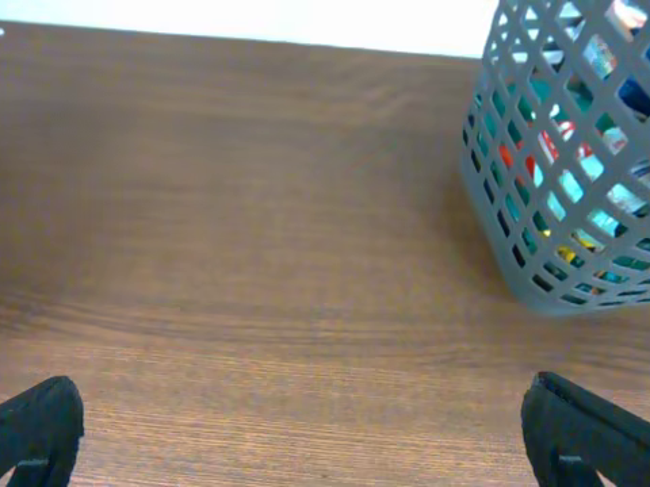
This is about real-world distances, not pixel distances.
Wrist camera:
How far is the spot at 106,457 from the spot at 501,45? A rough figure will do. -> It's about 424 millimeters.
How far is the spot at 247,39 from the spot at 4,202? A rough figure will do. -> It's about 352 millimeters.
How far is the spot at 233,81 from the spot at 8,351? A rough figure will do. -> It's about 370 millimeters.
